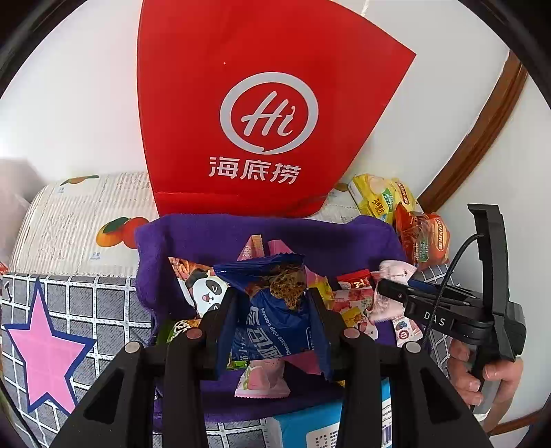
1. Tell me if pixel (250,159) is farther away than pixel (128,231).
no
2. Tell me if pixel (315,59) is farther away than pixel (176,293).
no
3. Tell me if pixel (280,325) is farther away than pixel (108,341).
no
4. Pixel (325,293) — depth (inches)?
6.7 in
5. What's the as-the-crow-flies distance from pixel (325,293) to pixel (176,293) (inches)?
5.7 in
6. I'm wondering how far pixel (128,231) is from pixel (250,159). In inches, please.
7.1 in
